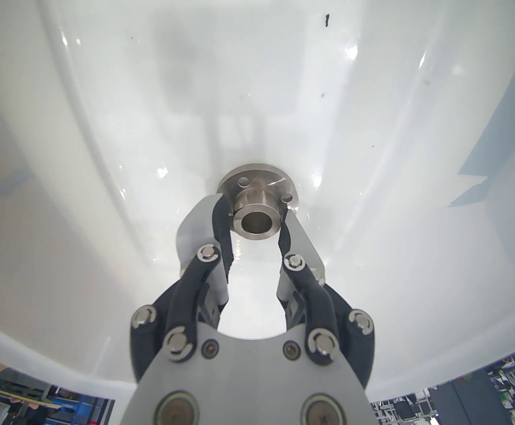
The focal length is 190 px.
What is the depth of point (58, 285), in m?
0.13
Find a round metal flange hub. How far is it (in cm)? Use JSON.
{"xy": [260, 192], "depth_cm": 12.1}
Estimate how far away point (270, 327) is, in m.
0.28
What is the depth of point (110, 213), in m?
0.14
